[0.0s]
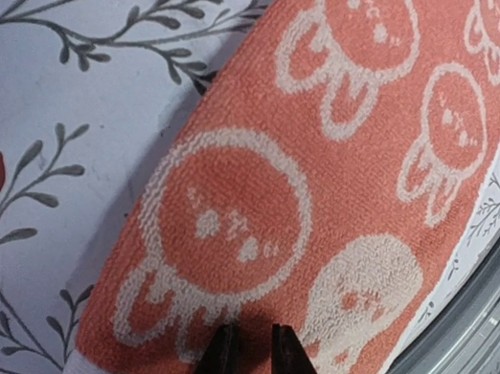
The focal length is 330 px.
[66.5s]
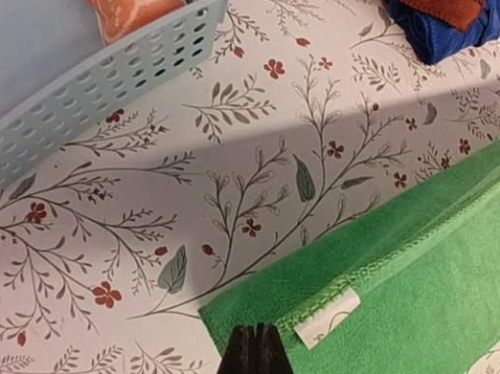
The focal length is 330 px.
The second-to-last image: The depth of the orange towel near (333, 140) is 94 millimeters.
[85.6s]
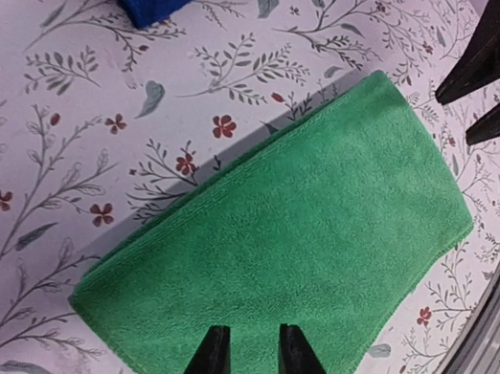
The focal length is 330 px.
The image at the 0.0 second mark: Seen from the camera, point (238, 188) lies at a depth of 86 millimeters.
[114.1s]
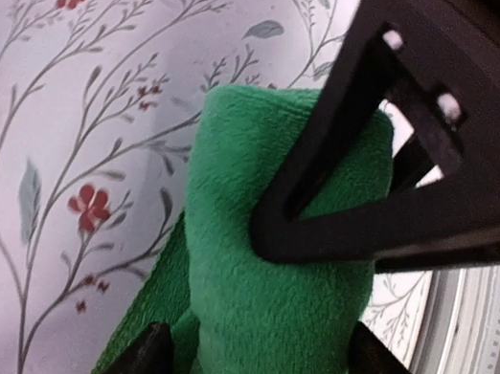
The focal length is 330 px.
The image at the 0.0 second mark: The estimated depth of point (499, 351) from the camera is 191 millimeters.
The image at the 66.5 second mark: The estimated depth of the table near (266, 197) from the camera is 226 millimeters.
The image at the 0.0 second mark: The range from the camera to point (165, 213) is 80 millimeters.
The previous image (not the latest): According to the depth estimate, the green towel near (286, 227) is 193 millimeters from the camera.
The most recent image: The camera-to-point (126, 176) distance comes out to 109 millimeters.
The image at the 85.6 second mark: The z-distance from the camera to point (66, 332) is 150 millimeters.
